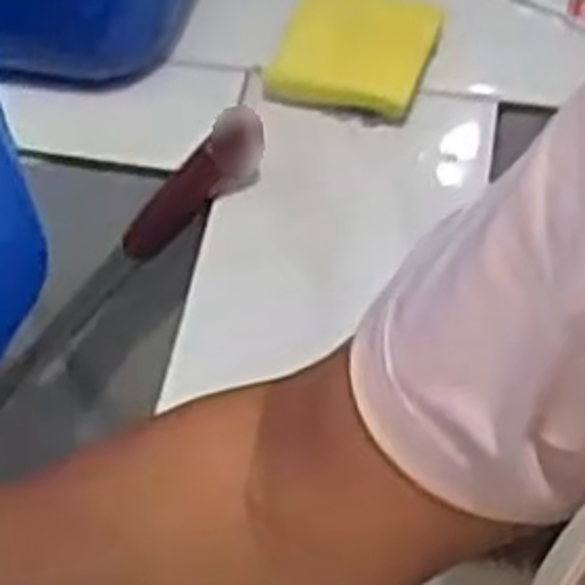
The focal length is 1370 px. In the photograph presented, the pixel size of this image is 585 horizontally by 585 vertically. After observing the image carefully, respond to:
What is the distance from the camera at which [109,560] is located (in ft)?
1.54

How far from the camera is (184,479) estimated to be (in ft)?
1.50

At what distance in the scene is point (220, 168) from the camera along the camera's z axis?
25.70 inches

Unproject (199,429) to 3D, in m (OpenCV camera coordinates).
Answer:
(-0.032, 0.047, 0.471)

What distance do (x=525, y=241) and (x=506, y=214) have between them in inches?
0.46

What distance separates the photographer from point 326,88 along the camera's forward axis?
2.286 feet

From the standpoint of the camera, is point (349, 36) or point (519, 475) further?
point (349, 36)

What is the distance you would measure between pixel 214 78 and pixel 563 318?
0.43 meters

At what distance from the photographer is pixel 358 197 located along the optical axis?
2.240 ft

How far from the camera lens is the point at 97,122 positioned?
68.7cm

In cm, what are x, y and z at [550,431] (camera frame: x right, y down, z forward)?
(6.5, 3.5, 34.3)

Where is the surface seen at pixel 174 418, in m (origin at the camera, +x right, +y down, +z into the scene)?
(-0.042, 0.045, 0.489)

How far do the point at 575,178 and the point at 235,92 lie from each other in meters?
0.42

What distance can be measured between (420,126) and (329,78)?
0.05 metres

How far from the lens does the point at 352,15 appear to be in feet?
2.39

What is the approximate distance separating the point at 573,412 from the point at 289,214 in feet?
1.17

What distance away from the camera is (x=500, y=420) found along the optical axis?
0.35 meters

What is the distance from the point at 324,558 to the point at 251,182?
287 millimetres

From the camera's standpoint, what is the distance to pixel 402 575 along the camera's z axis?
0.42 m
